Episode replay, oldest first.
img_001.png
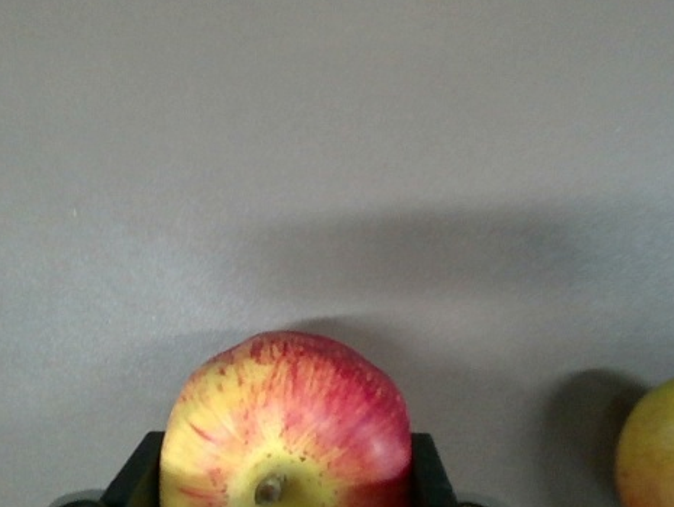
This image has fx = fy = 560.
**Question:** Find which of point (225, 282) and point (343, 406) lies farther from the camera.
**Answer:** Looks like point (225, 282).

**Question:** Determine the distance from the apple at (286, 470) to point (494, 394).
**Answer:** I get 0.096 m.

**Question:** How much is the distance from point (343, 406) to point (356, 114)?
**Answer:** My estimate is 0.112 m.

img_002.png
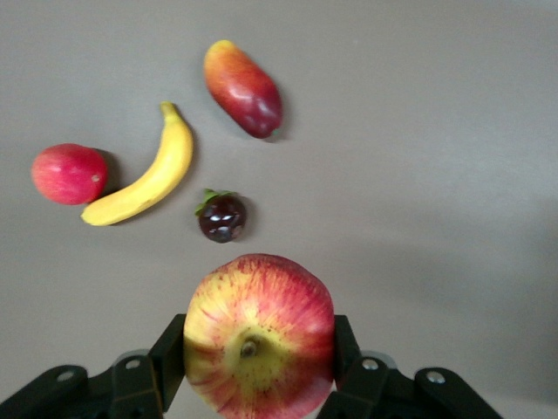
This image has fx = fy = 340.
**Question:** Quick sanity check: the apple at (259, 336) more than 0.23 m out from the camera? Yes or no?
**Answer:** No.

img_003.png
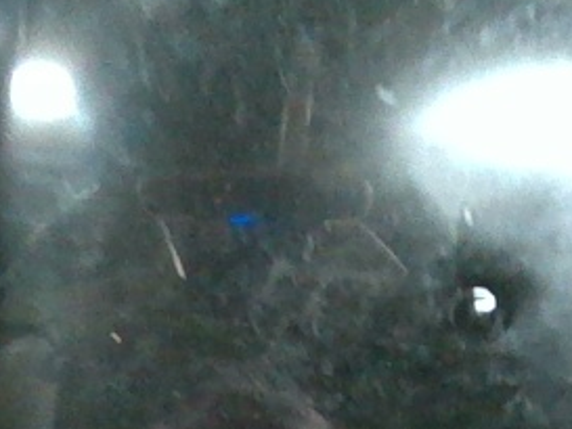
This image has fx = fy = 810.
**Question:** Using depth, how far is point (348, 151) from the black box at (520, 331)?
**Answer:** Roughly 0.061 m in a straight line.

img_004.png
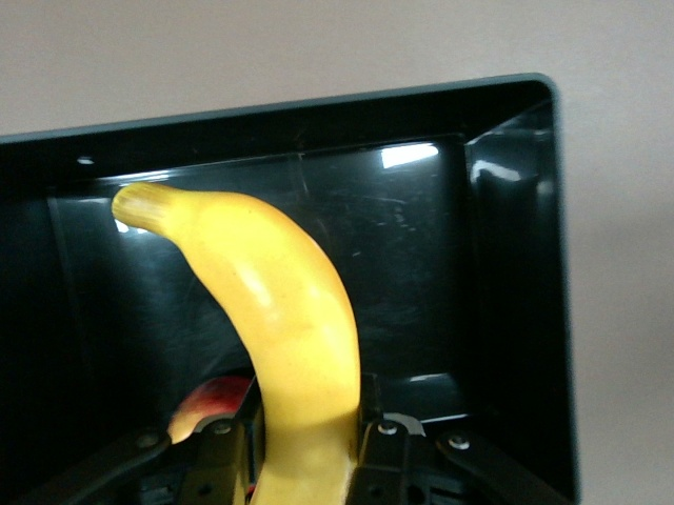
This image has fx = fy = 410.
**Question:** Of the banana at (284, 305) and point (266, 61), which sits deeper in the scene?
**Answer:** Point (266, 61) is deeper.

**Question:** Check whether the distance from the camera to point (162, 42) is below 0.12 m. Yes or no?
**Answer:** No.

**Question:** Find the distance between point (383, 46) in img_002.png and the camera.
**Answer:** It's 0.406 m away.

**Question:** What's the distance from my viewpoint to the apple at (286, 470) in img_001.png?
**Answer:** Roughly 0.133 m from the viewpoint.

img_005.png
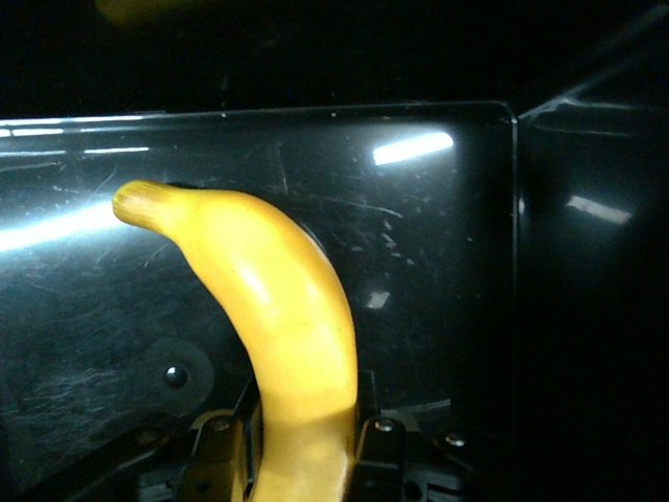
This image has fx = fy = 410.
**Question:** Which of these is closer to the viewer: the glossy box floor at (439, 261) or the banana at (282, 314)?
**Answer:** That would be the banana.

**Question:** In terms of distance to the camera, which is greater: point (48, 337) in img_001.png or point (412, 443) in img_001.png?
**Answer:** Point (48, 337) in img_001.png is farther.

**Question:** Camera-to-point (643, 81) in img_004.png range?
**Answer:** Point (643, 81) in img_004.png sits about 0.300 m away.

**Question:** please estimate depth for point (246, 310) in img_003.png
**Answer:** Depth: 0.200 m.

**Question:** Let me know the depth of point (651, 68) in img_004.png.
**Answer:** Approximately 0.299 m.

